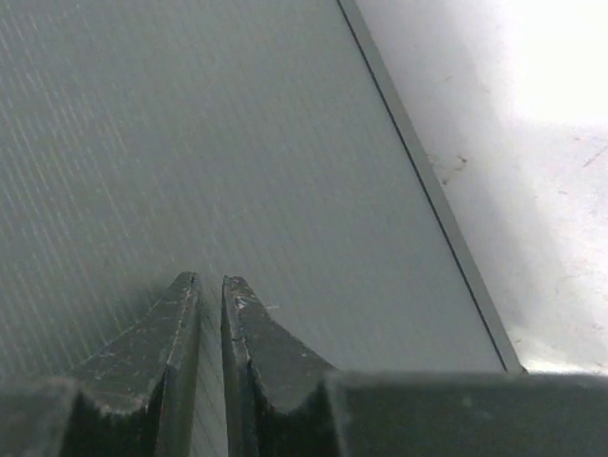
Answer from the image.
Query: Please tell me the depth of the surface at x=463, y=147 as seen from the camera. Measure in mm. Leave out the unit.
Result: 289
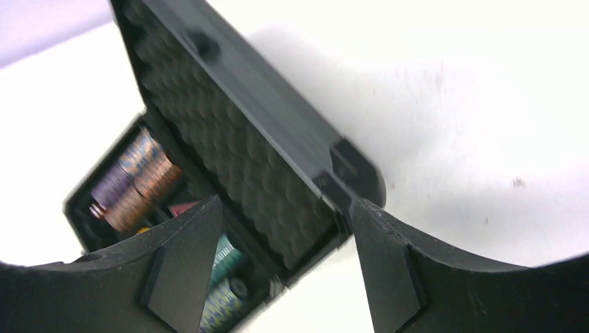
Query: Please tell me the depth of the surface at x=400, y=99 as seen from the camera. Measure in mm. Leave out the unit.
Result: 373
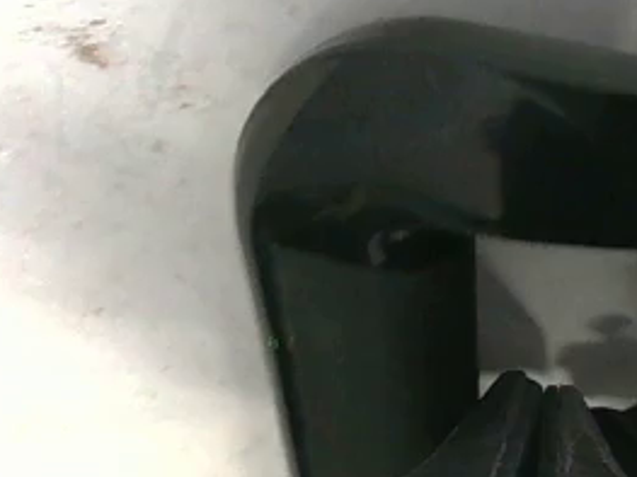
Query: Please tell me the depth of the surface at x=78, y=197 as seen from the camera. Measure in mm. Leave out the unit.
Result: 131
